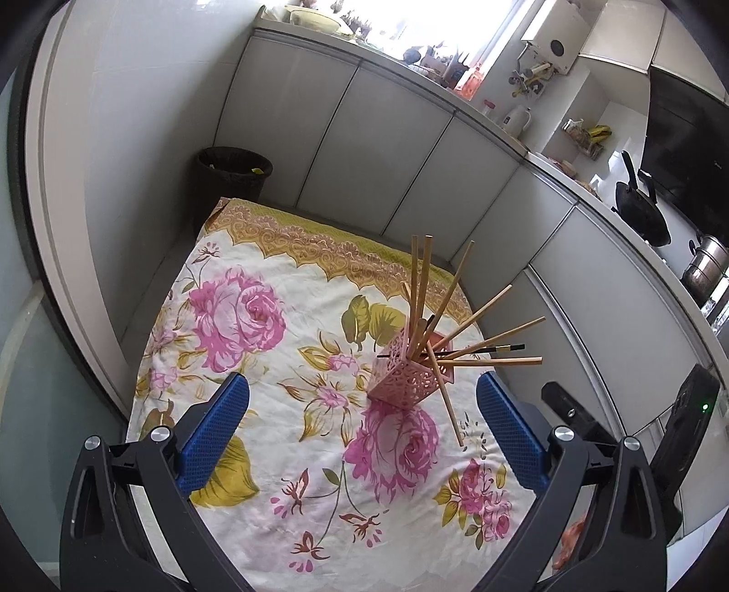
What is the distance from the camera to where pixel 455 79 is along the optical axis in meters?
1.138

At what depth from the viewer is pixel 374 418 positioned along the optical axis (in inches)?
13.70

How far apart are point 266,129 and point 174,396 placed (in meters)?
0.922

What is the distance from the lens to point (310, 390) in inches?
13.21

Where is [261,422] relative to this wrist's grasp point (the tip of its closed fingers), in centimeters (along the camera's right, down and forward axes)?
(-11.5, 10.3, 14.5)

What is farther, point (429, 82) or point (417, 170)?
point (417, 170)

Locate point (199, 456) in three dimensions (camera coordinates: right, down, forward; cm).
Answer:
(-5.0, 4.8, 6.5)

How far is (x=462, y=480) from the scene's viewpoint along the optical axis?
32.1cm

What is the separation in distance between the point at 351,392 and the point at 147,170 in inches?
24.09

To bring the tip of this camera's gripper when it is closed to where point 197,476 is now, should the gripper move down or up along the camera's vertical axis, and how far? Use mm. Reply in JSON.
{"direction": "down", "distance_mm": 19}

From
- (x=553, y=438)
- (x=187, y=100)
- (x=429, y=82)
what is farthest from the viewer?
(x=429, y=82)

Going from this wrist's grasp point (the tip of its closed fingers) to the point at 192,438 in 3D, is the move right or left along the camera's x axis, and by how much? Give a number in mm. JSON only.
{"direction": "left", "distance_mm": 52}

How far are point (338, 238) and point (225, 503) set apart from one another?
0.517 m

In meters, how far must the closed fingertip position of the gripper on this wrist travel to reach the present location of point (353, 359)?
0.277

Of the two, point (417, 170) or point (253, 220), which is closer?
point (253, 220)

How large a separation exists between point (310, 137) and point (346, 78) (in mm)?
252

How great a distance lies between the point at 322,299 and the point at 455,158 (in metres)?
0.890

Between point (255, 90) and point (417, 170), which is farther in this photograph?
point (417, 170)

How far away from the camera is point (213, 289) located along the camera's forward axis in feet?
1.170

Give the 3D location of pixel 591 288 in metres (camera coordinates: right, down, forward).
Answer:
(0.704, -0.032, 0.666)

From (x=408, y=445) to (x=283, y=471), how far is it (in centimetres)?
16.9

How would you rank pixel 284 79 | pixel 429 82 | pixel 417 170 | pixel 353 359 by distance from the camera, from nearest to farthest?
pixel 353 359 < pixel 284 79 < pixel 429 82 < pixel 417 170

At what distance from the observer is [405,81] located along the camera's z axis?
75.3 centimetres

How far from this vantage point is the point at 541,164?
88.0 cm

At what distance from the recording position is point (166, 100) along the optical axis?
1.185 feet

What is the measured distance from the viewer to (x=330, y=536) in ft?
0.695

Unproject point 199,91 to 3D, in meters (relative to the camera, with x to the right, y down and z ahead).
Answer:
(-0.431, -0.539, 0.484)
